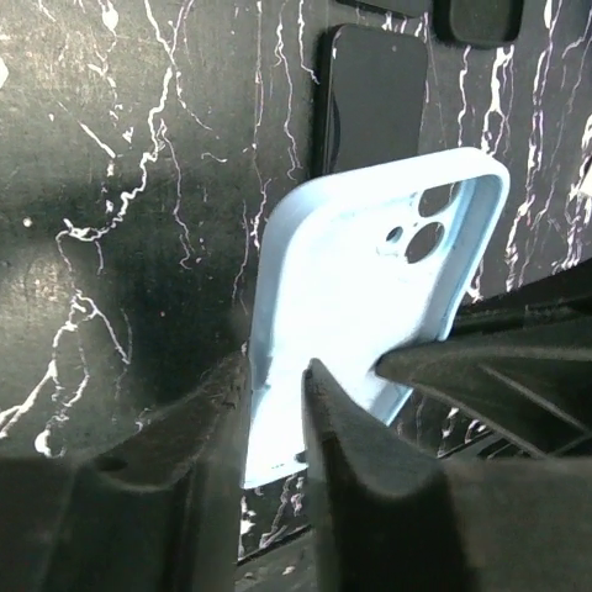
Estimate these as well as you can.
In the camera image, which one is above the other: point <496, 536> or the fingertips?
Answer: the fingertips
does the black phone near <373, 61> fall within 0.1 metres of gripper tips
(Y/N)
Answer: N
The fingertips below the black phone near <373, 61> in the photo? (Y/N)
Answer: Y
